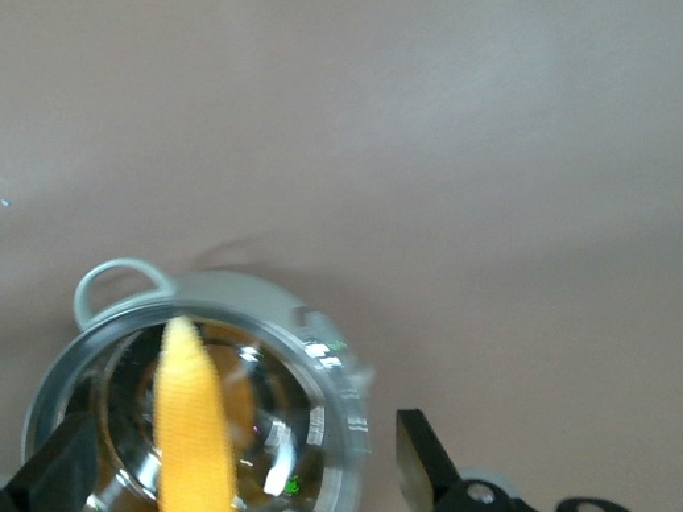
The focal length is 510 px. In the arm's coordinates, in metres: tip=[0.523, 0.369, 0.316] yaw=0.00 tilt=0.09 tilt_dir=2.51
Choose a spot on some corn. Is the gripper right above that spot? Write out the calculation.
Corn: pixel (197, 440)
Spot straight below the gripper: (293, 275)
Error right in the image ≈ -0.051 m
Error up in the image ≈ -0.075 m
Image right, in the arm's axes = (cos(yaw), sin(yaw)) = (cos(0.00), sin(0.00)) = (1.000, 0.000)
Image up, in the arm's axes = (-sin(yaw), cos(yaw)) = (0.000, 1.000)
Move = error right × image right + error up × image up = -0.051 × (1.000, 0.000) + (-0.075) × (0.000, 1.000) = (-0.051, -0.075) m
Goal = tip + move = (0.523, 0.369) + (-0.051, -0.075) = (0.472, 0.294) m
Distance to move = √((-0.051)² + (-0.075)²) = 0.091 m
Lined up (within 0.02 m)? 0.091 ≥ 0.02, so no
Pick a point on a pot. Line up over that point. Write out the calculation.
Pot: pixel (306, 362)
Spot straight below the gripper: (293, 275)
Error right in the image ≈ 0.014 m
Error up in the image ≈ -0.039 m
Image right, in the arm's axes = (cos(yaw), sin(yaw)) = (cos(0.00), sin(0.00)) = (1.000, 0.000)
Image up, in the arm's axes = (-sin(yaw), cos(yaw)) = (0.000, 1.000)
Move = error right × image right + error up × image up = 0.014 × (1.000, 0.000) + (-0.039) × (0.000, 1.000) = (0.014, -0.039) m
Goal = tip + move = (0.523, 0.369) + (0.014, -0.039) = (0.537, 0.330) m
Distance to move = √(0.014² + (-0.039)²) = 0.041 m
Lined up already (within 0.02 m)? 0.041 ≥ 0.02, so no
